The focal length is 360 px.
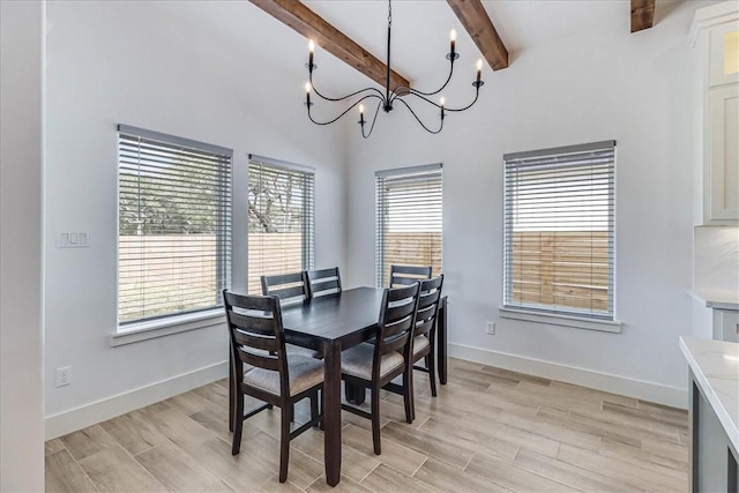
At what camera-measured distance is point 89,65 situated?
238cm

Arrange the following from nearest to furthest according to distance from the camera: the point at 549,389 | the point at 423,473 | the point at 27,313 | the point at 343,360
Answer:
the point at 27,313 < the point at 423,473 < the point at 343,360 < the point at 549,389

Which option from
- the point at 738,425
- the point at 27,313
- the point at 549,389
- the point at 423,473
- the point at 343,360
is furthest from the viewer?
the point at 549,389

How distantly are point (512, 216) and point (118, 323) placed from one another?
3.35 meters

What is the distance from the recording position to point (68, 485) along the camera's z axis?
6.02ft

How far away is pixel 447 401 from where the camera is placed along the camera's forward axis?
109 inches

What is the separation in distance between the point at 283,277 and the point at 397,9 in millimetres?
2252

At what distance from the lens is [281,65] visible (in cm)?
359

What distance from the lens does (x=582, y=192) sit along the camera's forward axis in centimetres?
305

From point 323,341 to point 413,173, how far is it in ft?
8.39

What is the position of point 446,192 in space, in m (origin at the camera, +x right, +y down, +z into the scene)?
(0.80, -0.57, 3.74)

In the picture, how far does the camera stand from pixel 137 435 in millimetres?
2285

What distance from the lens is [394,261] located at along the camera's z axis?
165 inches

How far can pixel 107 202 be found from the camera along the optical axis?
2465mm

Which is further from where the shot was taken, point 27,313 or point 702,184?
point 702,184

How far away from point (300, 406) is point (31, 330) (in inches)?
74.3

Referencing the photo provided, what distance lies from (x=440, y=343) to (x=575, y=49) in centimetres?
276

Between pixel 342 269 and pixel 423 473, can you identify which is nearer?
pixel 423 473

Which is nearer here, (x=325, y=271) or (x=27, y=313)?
(x=27, y=313)

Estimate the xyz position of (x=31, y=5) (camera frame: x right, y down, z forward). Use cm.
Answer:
(-112, -80, 119)

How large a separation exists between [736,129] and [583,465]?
2.26 m

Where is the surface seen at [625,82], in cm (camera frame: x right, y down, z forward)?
(203, -130, 284)

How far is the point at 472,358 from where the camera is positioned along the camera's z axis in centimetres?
359
